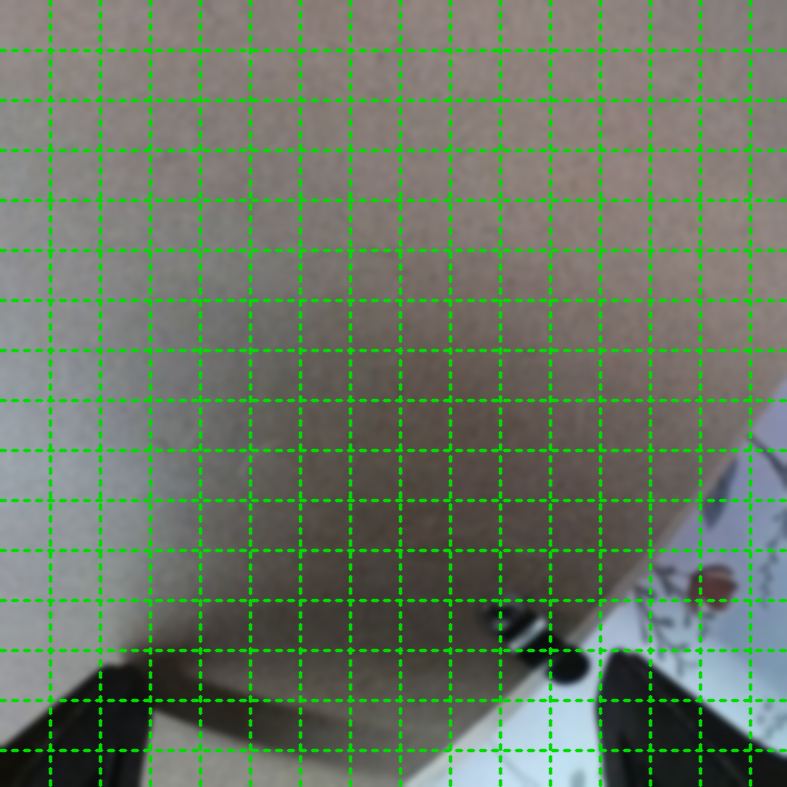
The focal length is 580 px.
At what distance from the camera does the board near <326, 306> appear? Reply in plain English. Relative to the camera, the board near <326, 306> sits at a depth of 0.074 metres.
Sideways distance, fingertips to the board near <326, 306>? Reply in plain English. Relative to the jaws, the side-to-side position of the board near <326, 306> is 0.006 metres left.
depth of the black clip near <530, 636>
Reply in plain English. The estimated depth of the black clip near <530, 636> from the camera is 0.083 metres.
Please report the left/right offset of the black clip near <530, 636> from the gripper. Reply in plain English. The side-to-side move that centers the gripper on the black clip near <530, 636> is 0.025 metres right.
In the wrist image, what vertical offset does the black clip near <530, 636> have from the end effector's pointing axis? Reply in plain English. Aligning the fingers with the black clip near <530, 636>, as seen in the wrist camera, takes a vertical move of 0.018 metres up.
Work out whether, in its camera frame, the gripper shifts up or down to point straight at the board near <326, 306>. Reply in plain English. Per the wrist feed, pointing the jaws at the board near <326, 306> needs a move up.
